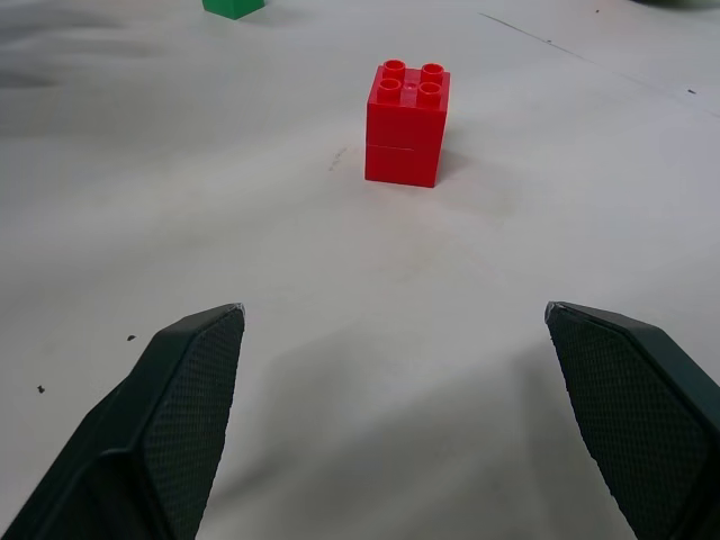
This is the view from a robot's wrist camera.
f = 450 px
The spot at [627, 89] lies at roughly 0.265 m from the camera.
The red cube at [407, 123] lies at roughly 0.179 m from the camera.
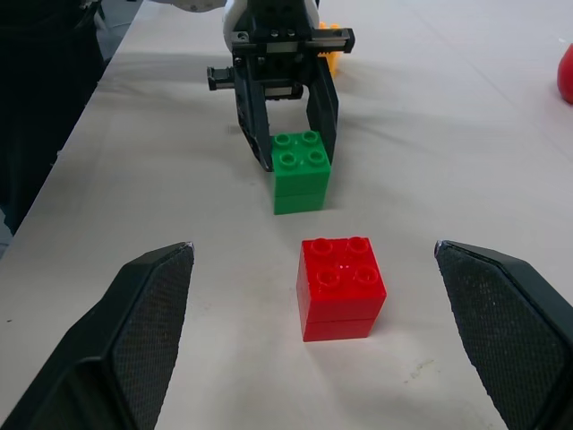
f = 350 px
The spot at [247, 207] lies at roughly 0.221 m from the camera.
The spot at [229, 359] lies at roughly 0.156 m from the camera.
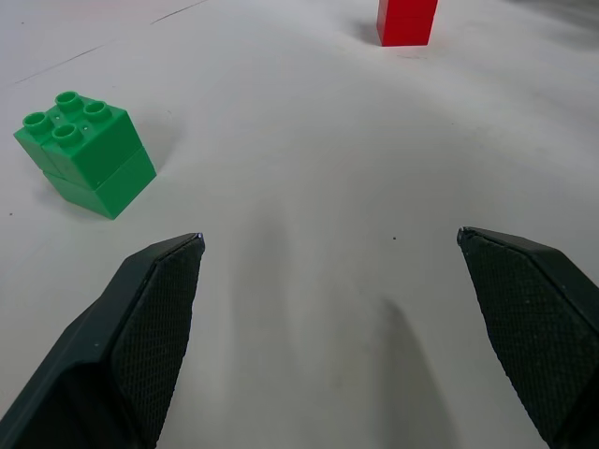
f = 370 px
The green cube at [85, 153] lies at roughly 0.137 m from the camera.
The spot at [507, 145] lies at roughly 0.178 m from the camera.
